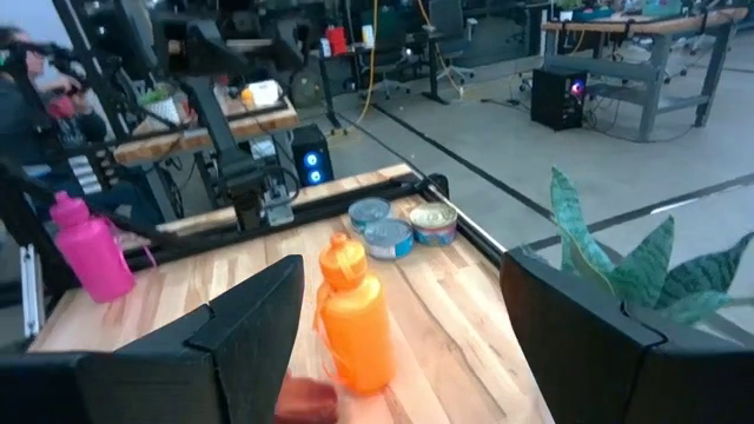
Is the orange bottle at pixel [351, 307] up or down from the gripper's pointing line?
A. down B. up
A.
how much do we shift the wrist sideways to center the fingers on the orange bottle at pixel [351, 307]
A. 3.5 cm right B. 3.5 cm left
B.
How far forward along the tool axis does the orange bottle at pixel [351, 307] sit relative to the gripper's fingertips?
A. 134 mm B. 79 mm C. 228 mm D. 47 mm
C.
